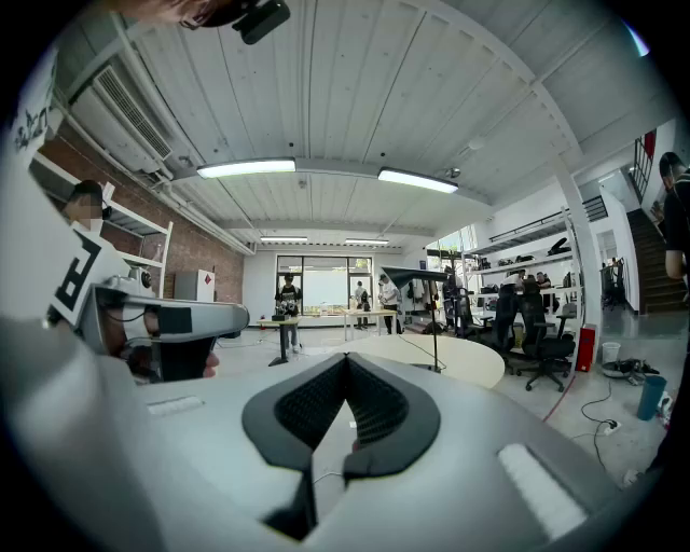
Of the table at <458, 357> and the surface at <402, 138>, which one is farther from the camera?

surface at <402, 138>

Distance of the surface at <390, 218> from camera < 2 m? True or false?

false

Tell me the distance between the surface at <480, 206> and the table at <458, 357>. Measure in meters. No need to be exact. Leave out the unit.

2.78

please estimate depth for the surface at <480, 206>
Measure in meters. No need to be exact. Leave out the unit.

2.16

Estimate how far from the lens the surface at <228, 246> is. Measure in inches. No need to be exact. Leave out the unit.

131

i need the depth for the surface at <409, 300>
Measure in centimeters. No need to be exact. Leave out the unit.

459

